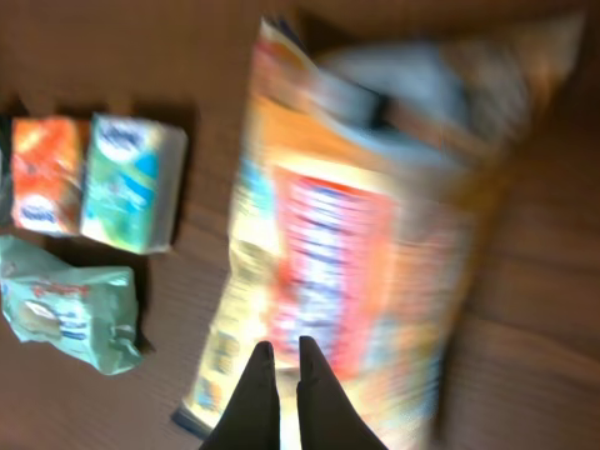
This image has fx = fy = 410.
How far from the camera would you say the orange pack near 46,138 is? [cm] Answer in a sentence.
The camera sees the orange pack near 46,138 at a depth of 25.5 cm.

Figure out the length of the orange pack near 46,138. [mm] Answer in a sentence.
The overall length of the orange pack near 46,138 works out to 73 mm.

